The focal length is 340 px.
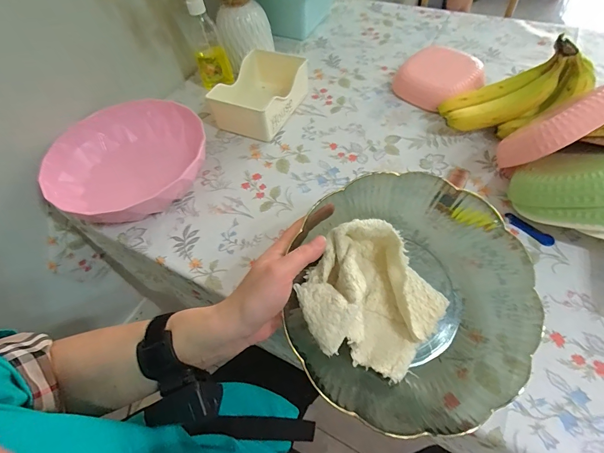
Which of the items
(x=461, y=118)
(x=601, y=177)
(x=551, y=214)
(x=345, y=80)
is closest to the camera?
(x=601, y=177)

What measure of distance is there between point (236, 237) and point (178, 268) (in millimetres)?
85

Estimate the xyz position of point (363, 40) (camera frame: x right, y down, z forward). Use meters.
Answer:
(0.133, -0.404, 0.743)

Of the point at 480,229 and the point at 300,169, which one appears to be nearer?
the point at 480,229

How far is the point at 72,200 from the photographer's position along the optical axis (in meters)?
0.515

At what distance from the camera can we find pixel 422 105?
0.598 metres

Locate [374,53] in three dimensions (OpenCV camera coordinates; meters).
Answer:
(0.148, -0.353, 0.698)

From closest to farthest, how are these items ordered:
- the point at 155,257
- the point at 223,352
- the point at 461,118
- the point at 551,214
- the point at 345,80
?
the point at 223,352
the point at 551,214
the point at 155,257
the point at 461,118
the point at 345,80

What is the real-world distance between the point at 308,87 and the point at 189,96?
24.5 centimetres

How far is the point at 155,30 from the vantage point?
0.623 m

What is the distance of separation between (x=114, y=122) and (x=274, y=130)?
281 mm

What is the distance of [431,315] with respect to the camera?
1.157 ft

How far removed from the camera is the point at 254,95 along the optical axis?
0.672m

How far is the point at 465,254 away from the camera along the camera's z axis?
426 mm

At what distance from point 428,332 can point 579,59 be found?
1.401 feet

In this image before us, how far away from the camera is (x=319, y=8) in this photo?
750 mm

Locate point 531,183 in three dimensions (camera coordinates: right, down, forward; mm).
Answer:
(275, -52, 409)

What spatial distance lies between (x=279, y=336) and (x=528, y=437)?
0.296 meters

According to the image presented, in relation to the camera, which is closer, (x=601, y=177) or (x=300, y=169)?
(x=601, y=177)

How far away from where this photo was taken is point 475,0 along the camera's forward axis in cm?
225.7

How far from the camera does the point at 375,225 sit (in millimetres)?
337

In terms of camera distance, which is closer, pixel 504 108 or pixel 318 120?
pixel 504 108

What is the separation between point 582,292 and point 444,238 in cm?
15.5
